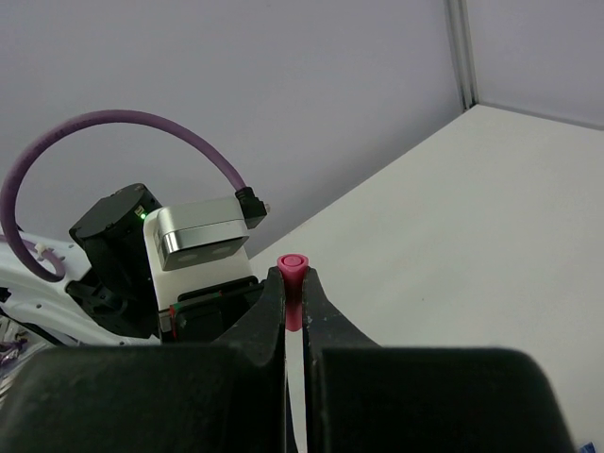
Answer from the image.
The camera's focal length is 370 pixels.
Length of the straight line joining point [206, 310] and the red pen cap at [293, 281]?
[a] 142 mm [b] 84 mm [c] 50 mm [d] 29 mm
b
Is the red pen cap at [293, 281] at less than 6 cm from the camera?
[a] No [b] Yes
a
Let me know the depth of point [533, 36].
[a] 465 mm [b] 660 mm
b
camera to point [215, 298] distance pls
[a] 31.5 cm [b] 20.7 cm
b
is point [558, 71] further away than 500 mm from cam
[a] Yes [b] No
a
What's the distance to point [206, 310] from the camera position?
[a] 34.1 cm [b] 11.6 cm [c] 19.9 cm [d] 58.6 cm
c
